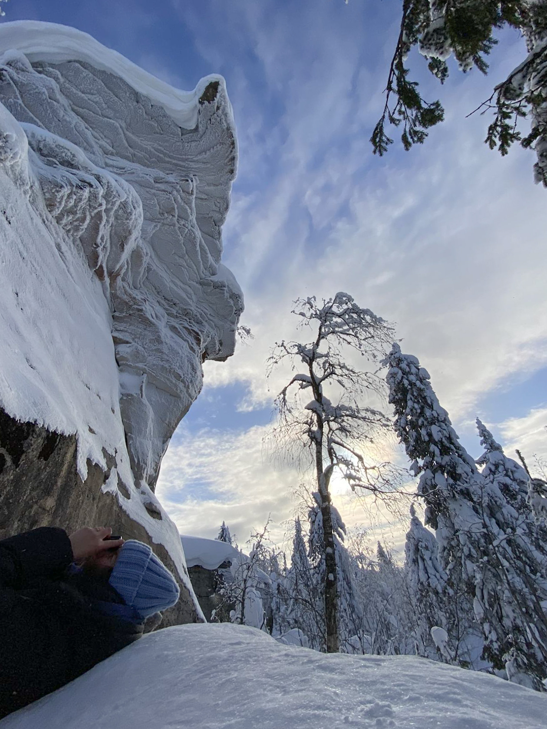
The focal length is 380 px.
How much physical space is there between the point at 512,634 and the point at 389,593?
142 feet

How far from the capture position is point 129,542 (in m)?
2.29

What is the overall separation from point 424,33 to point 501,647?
16486mm

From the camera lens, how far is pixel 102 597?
214cm

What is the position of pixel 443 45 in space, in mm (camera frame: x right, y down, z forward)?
(1863, -3486, 4133)

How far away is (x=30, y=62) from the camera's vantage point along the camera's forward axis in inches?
273

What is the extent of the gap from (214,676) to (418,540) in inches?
1054

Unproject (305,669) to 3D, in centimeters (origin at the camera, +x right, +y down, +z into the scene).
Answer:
(14, 130, 161)

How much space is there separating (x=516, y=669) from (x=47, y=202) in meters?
16.1

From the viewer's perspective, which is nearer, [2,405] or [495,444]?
[2,405]

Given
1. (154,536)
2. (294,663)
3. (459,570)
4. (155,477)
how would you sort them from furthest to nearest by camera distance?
(459,570), (155,477), (154,536), (294,663)

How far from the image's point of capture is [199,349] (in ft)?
31.7

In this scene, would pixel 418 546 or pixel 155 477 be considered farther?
pixel 418 546

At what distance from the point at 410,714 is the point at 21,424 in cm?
272

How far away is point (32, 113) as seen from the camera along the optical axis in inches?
269

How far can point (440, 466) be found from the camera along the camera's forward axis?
52.2ft

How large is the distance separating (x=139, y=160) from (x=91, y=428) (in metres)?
6.54

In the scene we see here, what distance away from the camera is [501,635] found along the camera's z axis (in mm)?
12633

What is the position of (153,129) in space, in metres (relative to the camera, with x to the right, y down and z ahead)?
(-2.56, -5.02, 8.09)

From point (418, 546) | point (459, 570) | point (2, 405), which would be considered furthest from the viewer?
point (418, 546)

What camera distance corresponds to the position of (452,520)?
14516 mm

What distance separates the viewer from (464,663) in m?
11.9

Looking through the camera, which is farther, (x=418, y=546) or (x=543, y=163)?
(x=418, y=546)
